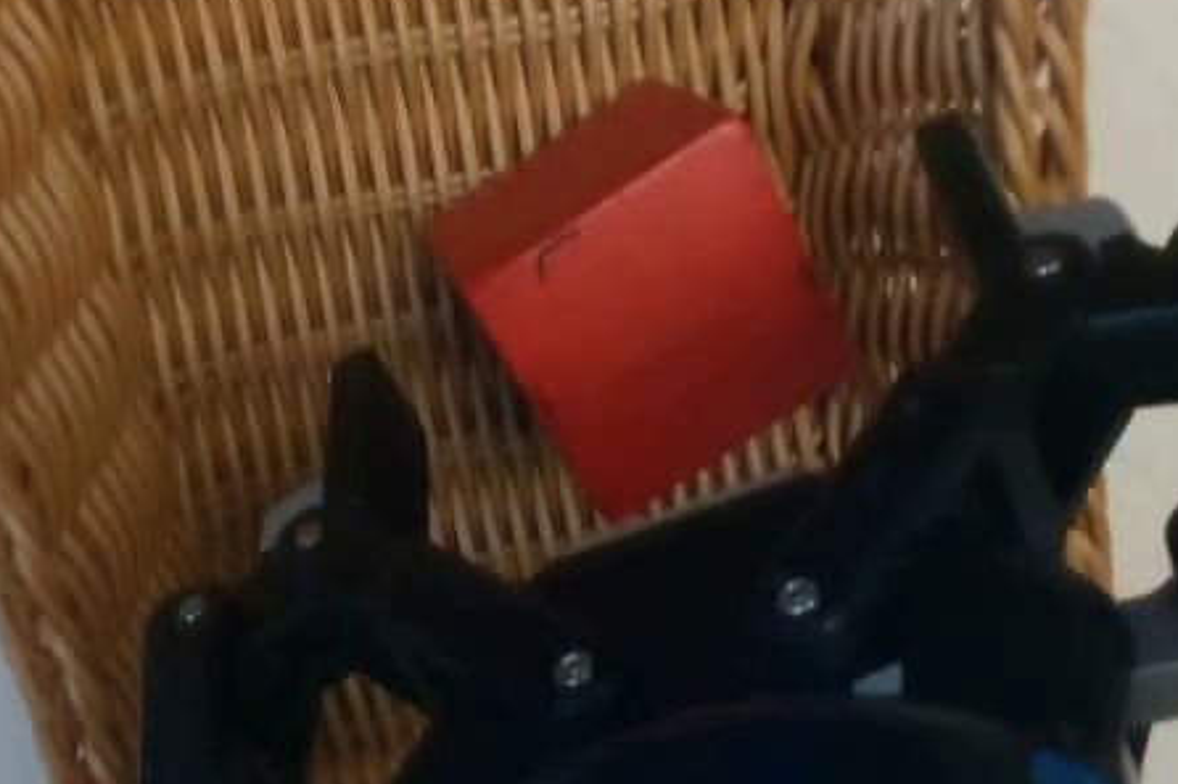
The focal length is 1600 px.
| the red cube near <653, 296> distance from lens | 25 cm |
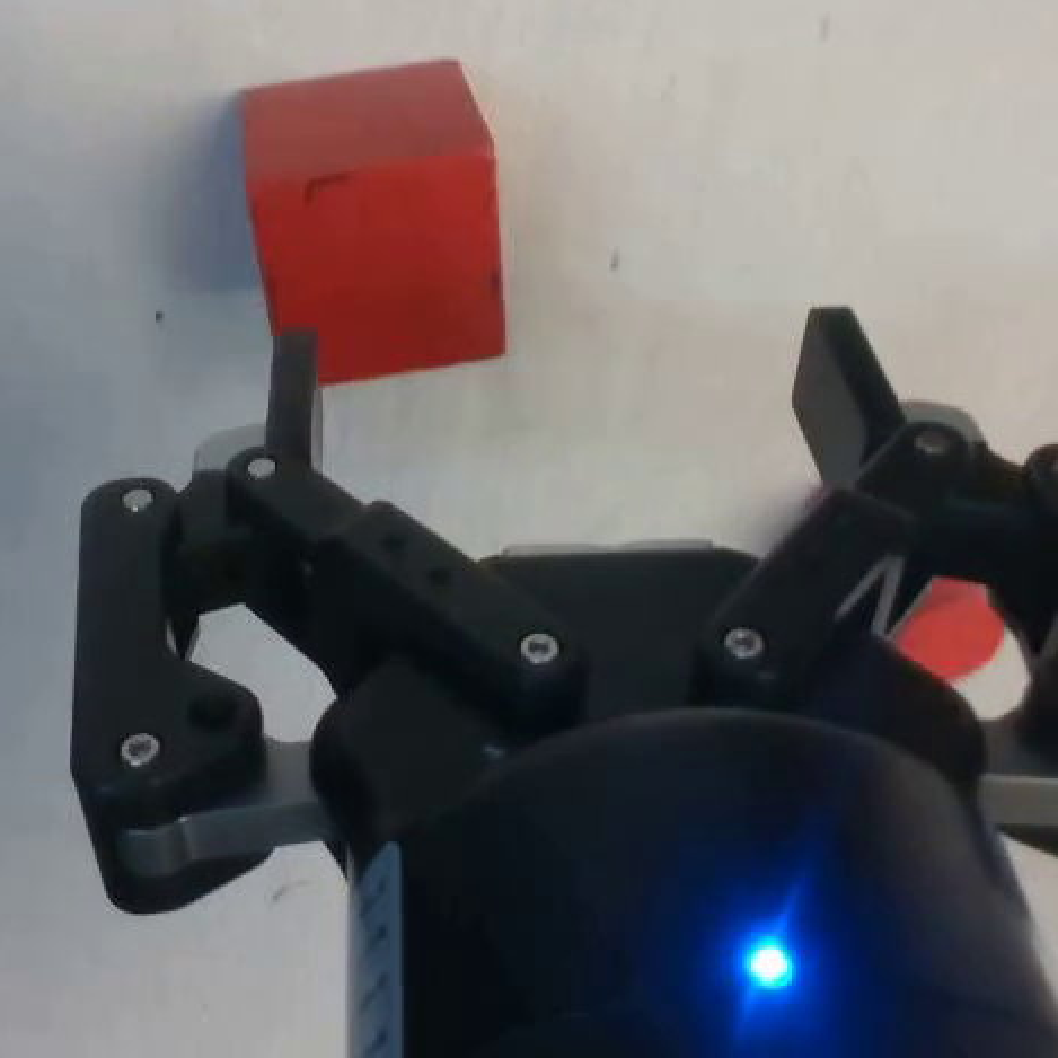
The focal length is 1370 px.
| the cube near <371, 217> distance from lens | 27 cm |
